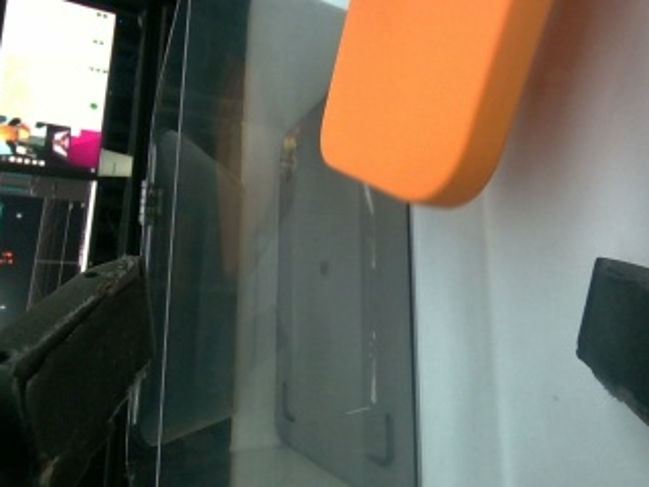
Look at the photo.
<question>Say whether the surface at (595, 80) is located less than 10 cm from the camera that shot this. (Y/N)</question>
<answer>N.</answer>
<question>Which has the larger distance to the camera, the lit screen at (49, 92) or the box at (303, 305)?</question>
<answer>lit screen</answer>
<question>Range to the surface at (289, 216) in cm? Digits only.</question>
<answer>32.3</answer>
<question>distance from camera to the surface at (256, 445) in cm? Digits only.</question>
<answer>34.8</answer>
<question>Please tell me the depth of the surface at (272, 248) as seen from the camera. Answer in cm. Digits only.</question>
<answer>34.6</answer>
<question>From the camera's point of view, is the surface at (63, 153) or the surface at (597, 232) farther away?</question>
<answer>surface at (63, 153)</answer>
